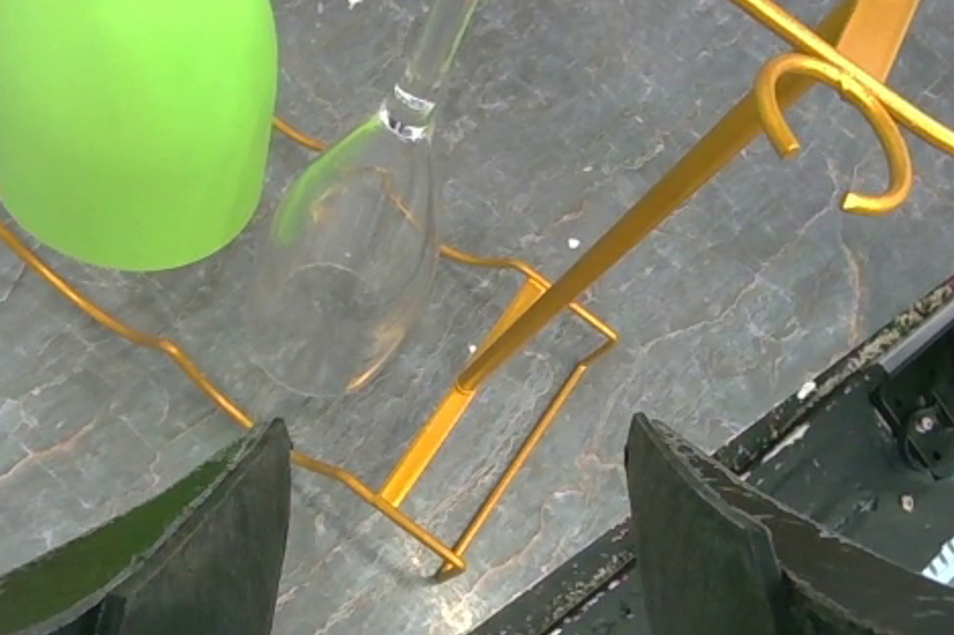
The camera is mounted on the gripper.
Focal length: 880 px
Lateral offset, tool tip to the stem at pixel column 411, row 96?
12 mm left to line up with the stem at pixel column 411, row 96.
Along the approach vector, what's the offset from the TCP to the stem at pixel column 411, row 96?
98 mm along the approach axis.
